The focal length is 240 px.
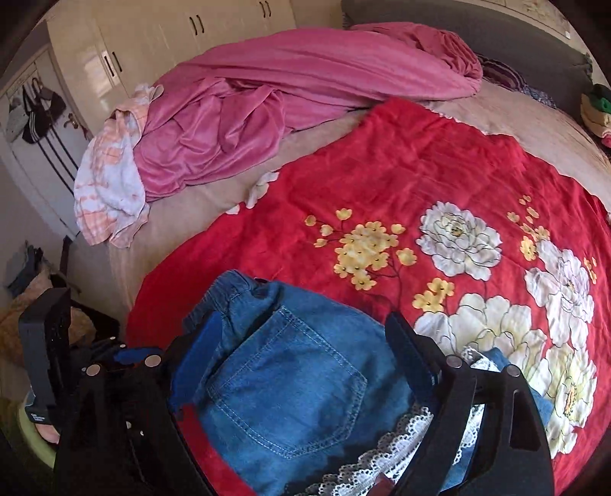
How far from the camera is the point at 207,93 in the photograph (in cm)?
42.5

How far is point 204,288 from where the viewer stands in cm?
26.5

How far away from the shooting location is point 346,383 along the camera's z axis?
166mm

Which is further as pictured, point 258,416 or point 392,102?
point 392,102

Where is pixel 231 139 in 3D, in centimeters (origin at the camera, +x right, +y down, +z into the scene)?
(-15.3, -23.9, 44.5)

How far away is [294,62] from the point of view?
417 mm

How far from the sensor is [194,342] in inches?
3.32

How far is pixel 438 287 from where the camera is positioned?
0.674 ft

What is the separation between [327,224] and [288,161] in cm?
21.2

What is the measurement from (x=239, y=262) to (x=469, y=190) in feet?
1.145

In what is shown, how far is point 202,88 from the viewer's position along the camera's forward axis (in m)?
0.410

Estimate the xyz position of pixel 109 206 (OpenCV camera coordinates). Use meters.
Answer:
(-0.468, -0.108, 0.414)

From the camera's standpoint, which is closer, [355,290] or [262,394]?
[262,394]

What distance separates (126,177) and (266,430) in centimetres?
54.7

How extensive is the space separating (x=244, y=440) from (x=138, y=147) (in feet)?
1.960

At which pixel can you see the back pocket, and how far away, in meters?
(290,385), 0.161 meters

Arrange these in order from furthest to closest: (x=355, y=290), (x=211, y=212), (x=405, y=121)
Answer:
(x=405, y=121) → (x=211, y=212) → (x=355, y=290)

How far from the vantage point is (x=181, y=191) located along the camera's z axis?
1.513ft
